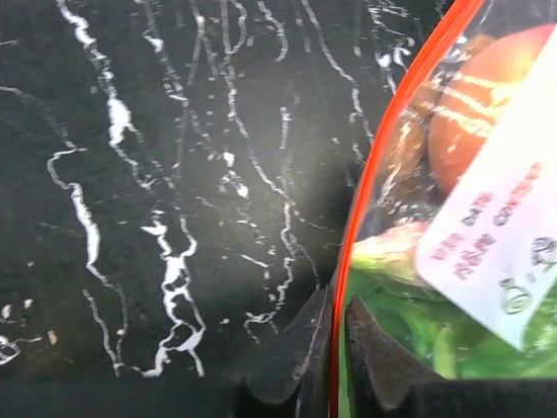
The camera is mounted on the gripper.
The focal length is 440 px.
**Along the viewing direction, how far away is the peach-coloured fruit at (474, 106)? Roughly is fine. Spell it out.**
fourteen centimetres

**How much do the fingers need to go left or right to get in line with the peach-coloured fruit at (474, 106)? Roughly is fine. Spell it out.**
right by five centimetres

